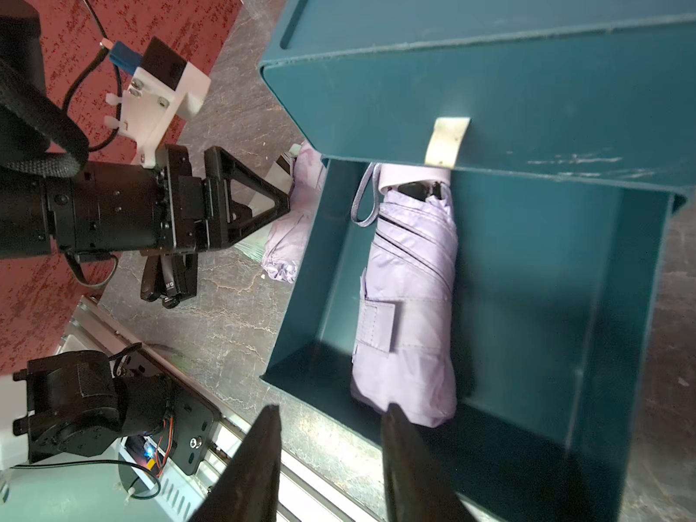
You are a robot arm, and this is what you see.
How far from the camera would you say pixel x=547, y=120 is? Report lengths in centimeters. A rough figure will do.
Its depth is about 12 cm.
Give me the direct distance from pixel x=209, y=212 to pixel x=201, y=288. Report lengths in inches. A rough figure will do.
About 10 in apart.
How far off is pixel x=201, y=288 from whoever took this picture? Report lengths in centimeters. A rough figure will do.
Estimated at 42 cm.
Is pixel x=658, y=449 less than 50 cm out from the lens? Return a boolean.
True
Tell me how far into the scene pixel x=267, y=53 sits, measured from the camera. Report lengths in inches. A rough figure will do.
The depth is 6 in.
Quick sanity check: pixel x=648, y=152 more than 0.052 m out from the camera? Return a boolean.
True
